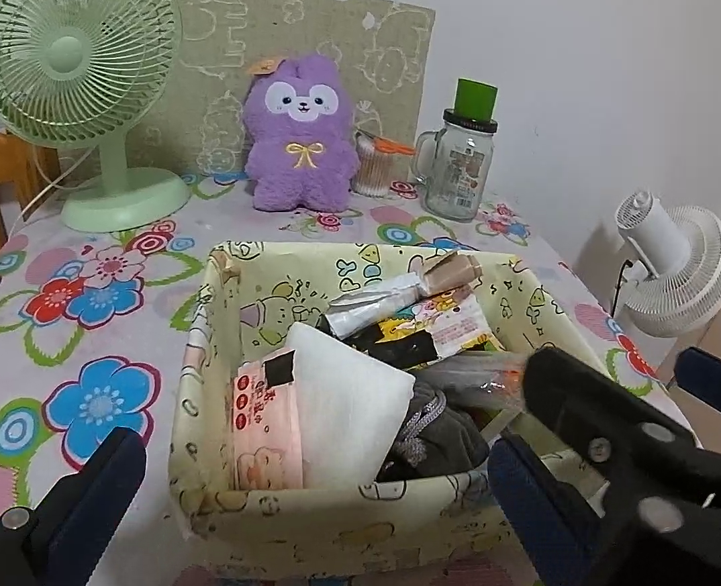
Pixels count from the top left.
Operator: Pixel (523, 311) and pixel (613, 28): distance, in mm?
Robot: As the crow flies, pixel (523, 311) to pixel (613, 28) is 683 millimeters.
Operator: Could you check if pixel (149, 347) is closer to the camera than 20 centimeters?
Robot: No.
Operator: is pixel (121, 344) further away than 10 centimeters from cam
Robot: Yes.
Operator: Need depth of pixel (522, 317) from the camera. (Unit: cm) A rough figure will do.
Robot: The estimated depth of pixel (522, 317) from the camera is 24 centimeters.
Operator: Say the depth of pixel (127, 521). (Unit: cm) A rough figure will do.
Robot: In camera coordinates, pixel (127, 521) has a depth of 17 centimeters.
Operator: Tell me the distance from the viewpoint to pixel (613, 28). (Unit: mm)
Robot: Along the camera's viewing axis, pixel (613, 28) is 533 millimeters out.
